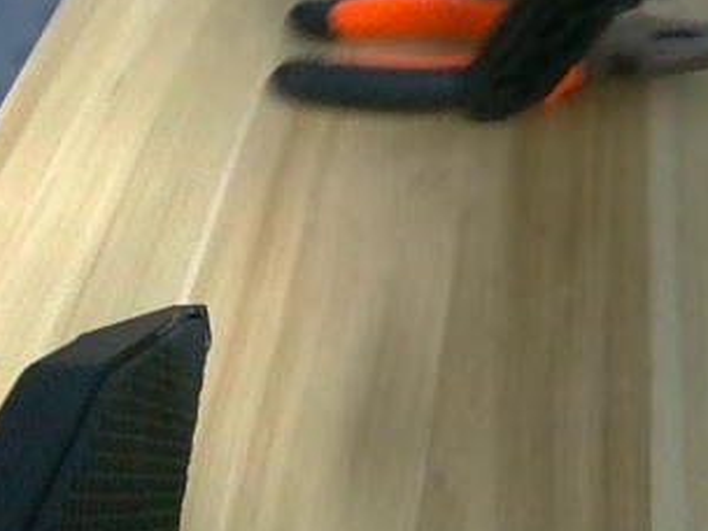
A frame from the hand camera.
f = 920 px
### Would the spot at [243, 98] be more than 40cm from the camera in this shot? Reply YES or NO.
NO

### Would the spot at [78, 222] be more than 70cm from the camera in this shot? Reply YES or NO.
NO

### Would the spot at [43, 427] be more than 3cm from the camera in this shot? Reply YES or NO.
YES

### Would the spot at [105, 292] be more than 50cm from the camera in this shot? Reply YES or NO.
NO

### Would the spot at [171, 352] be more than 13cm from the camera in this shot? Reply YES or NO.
NO

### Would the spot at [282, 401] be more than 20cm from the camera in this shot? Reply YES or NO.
YES

